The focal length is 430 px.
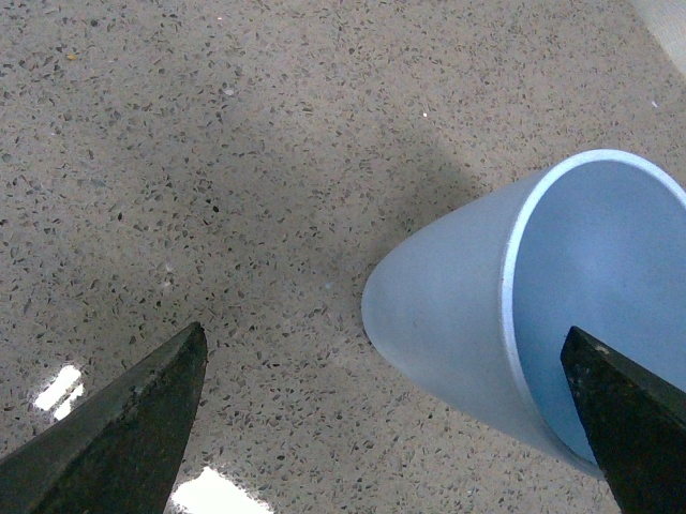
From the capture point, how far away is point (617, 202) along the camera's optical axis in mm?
123

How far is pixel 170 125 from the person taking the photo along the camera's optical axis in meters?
0.17

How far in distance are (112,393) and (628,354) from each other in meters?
0.14

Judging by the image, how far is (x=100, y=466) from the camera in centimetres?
6.2

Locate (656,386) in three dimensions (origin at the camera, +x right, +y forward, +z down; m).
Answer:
(0.058, 0.079, 0.023)

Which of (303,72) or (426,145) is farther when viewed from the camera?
(426,145)

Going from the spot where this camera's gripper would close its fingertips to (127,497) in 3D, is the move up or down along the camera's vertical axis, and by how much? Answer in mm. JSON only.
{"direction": "down", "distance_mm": 20}

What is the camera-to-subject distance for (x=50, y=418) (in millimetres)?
141

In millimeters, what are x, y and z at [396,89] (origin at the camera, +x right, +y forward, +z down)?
(26, 207, -85)

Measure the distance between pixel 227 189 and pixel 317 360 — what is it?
0.08m

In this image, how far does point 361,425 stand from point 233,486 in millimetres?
56

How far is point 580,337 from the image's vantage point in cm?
9.7

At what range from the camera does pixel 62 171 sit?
0.15 meters

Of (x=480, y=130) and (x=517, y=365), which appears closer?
(x=517, y=365)

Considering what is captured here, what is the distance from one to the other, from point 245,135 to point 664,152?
0.28 meters

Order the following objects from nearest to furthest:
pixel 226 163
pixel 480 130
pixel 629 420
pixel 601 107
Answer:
1. pixel 629 420
2. pixel 226 163
3. pixel 480 130
4. pixel 601 107

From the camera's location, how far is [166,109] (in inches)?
6.52

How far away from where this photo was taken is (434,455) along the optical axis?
7.61 inches

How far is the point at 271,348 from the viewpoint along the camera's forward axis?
17.1cm

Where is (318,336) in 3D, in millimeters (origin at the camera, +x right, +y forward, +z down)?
(-10, 179, 30)

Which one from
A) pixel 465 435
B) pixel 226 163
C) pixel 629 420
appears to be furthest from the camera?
pixel 465 435

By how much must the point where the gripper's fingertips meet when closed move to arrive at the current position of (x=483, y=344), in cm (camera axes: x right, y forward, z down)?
(2.1, -0.9, -0.1)

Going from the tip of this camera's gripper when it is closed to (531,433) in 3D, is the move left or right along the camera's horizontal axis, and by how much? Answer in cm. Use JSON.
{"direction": "right", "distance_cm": 3.0}

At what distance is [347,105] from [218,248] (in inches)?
3.50

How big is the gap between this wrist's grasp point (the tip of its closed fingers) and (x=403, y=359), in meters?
0.04

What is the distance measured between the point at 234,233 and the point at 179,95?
59 mm

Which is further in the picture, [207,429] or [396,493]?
[396,493]
